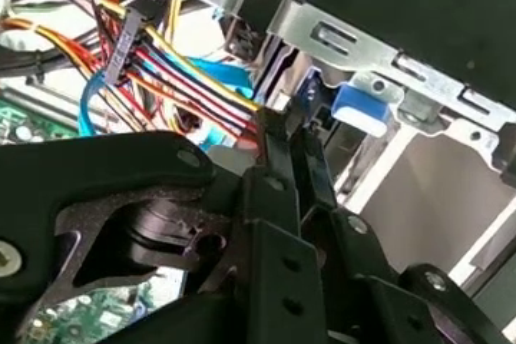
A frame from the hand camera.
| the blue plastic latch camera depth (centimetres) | 16.9 |
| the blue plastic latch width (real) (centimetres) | 1.1 |
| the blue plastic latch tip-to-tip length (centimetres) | 1.6 |
